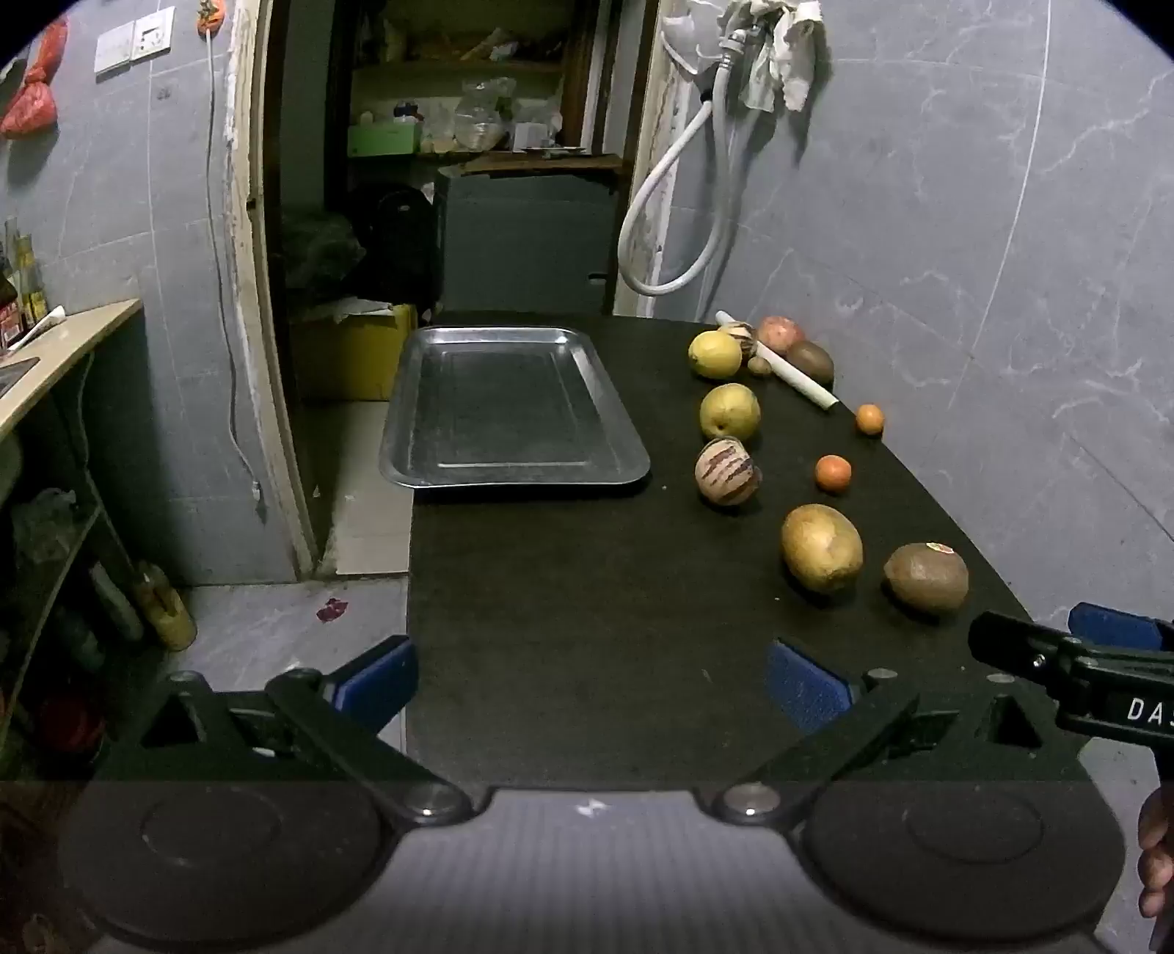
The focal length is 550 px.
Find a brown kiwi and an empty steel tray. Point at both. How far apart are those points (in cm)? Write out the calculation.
Brown kiwi: at (927, 578), depth ≈ 32.3 cm
Empty steel tray: at (514, 408), depth ≈ 49.2 cm
Offset in the image plane ≈ 33.1 cm
Depth offset = 49.2 - 32.3 = 16.9 cm
Distance = sqrt(offset in the image plane^2 + depth offset^2) = sqrt(33.1^2 + 16.9^2) = 37.2 cm
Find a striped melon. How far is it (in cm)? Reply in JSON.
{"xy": [727, 472], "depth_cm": 38.5}
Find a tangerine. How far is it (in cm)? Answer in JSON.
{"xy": [833, 474], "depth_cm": 43.6}
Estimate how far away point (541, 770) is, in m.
0.237
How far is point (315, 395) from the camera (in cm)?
175.0
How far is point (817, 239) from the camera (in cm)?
62.0
